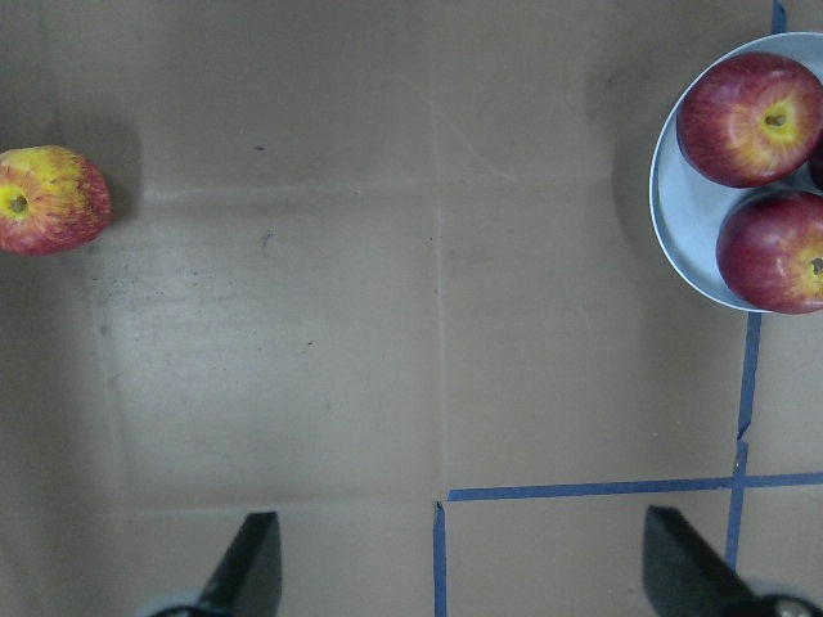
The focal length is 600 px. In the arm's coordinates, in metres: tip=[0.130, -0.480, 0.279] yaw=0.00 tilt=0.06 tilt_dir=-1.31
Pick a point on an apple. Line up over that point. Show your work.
Apple: at (750, 118)
Where the gripper would land: (427, 329)
Error right in the image ≈ 0.182 m
Error up in the image ≈ 0.130 m
Image right, in the arm's axes = (cos(yaw), sin(yaw)) = (cos(0.00), sin(0.00)) = (1.000, 0.000)
Image up, in the arm's axes = (-sin(yaw), cos(yaw)) = (0.000, 1.000)
Move = error right × image right + error up × image up = 0.182 × (1.000, 0.000) + 0.130 × (0.000, 1.000) = (0.182, 0.130) m
New position = tip + move = (0.130, -0.480) + (0.182, 0.130) = (0.312, -0.350) m
Length of the move = √(0.182² + 0.130²) = 0.224 m
Lined up before moving (within 0.02 m)? 0.224 ≥ 0.02, so no
